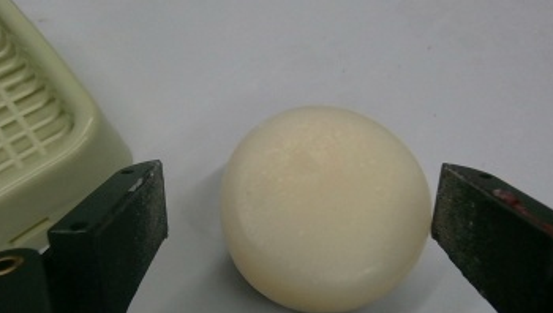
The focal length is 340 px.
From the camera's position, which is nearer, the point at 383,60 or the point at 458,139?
the point at 458,139

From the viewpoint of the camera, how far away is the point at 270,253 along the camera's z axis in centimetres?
9.3

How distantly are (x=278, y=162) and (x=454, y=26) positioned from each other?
164 mm

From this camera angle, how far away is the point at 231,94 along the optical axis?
0.17m

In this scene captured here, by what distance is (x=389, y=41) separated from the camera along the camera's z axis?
0.19 meters

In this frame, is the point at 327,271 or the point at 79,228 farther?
the point at 327,271

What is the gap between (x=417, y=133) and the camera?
0.529 ft

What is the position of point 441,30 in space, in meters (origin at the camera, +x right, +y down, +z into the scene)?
(0.096, -0.073, 0.202)

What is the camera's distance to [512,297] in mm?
68

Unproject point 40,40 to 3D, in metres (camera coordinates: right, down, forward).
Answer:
(-0.093, -0.046, 0.132)

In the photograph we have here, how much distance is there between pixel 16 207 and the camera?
0.10m

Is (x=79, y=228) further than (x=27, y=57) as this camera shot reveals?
No

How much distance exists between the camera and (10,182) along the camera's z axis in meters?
0.10

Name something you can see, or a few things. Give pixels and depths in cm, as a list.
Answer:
- round cream soap bar (326, 209): 9.9 cm
- pale green soap dish (0, 138): 12.6 cm

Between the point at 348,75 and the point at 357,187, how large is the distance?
0.09 metres

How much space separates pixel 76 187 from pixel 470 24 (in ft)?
0.73

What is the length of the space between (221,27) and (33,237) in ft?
0.45

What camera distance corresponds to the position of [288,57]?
182mm
